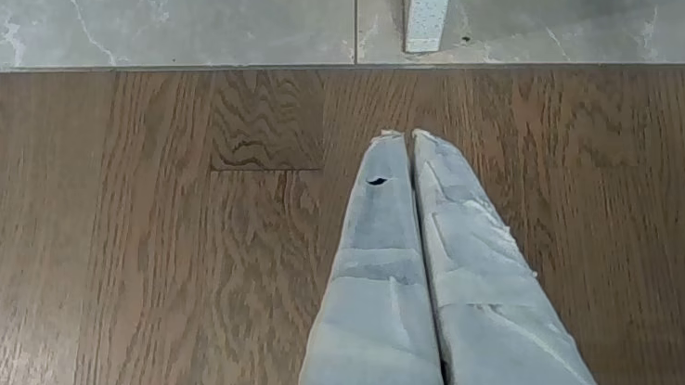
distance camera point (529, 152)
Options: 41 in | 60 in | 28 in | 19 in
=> 28 in
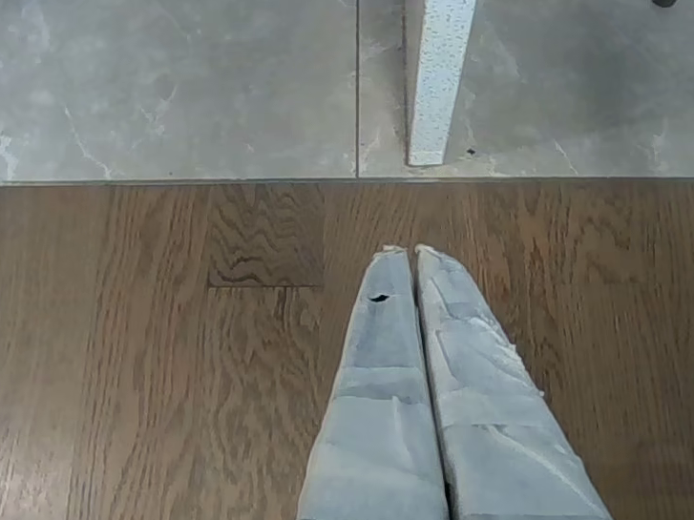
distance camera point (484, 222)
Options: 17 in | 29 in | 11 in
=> 29 in
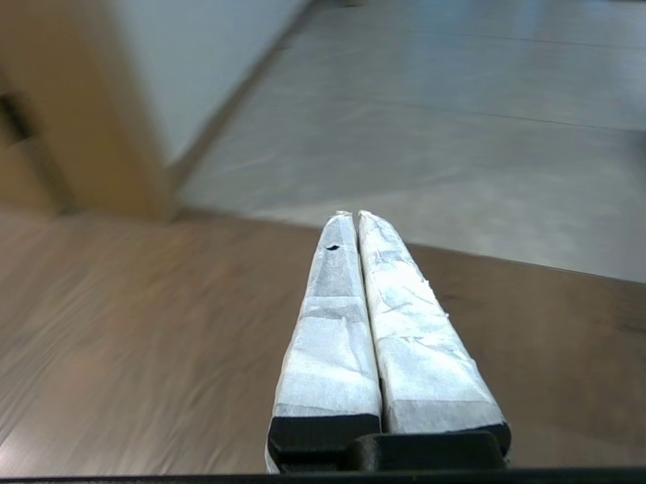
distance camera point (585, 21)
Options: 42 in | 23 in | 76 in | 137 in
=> 76 in
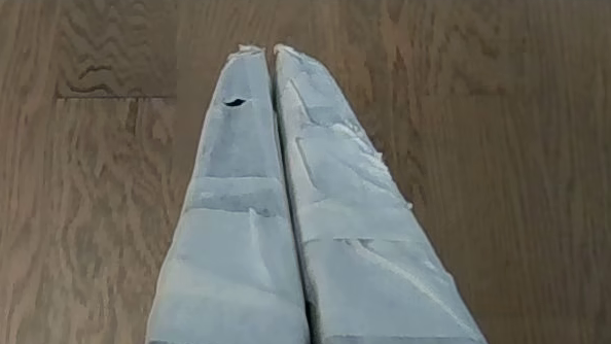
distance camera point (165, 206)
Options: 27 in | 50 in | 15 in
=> 27 in
